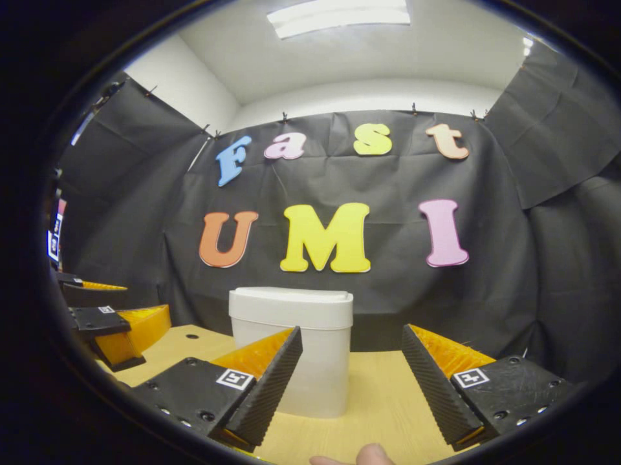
Operator: Give me the depth of the spot at pixel x=323, y=158. Give it in centimetres.
Robot: 93.4 centimeters.
Operator: What's the z-distance of the spot at pixel x=351, y=144 from the camera in centimetres?
Robot: 91.5 centimeters.
Operator: From this vantage point, how far off is the spot at pixel x=444, y=273 in centimetres?
Robot: 60.0 centimeters.
Operator: How far into the scene is the spot at pixel x=352, y=237, counting from the camera in centimetres?
Robot: 77.0 centimeters.
